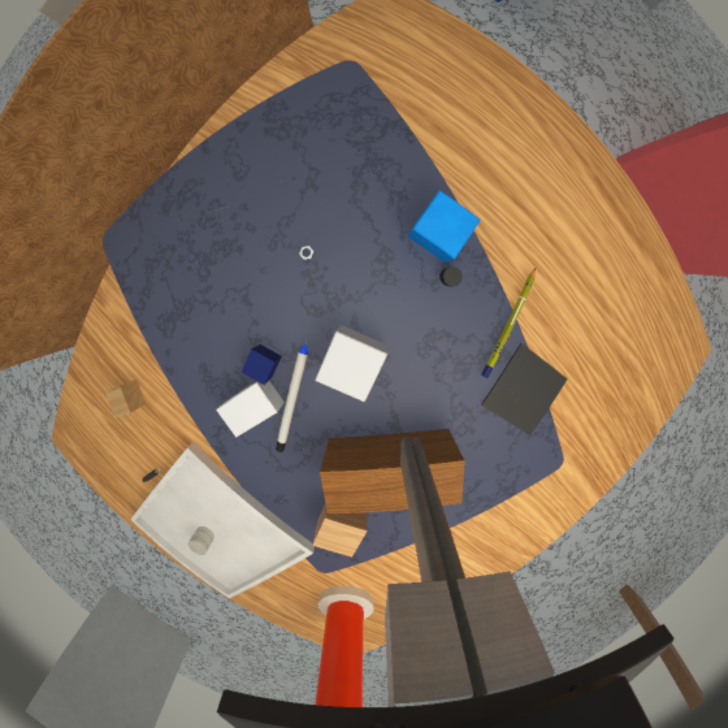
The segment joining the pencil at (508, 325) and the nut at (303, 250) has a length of 22 cm.
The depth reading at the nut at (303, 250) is 30 cm.
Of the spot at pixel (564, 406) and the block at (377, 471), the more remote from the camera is the spot at pixel (564, 406).
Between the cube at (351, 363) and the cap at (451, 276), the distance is 13 cm.
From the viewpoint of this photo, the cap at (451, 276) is 29 cm away.
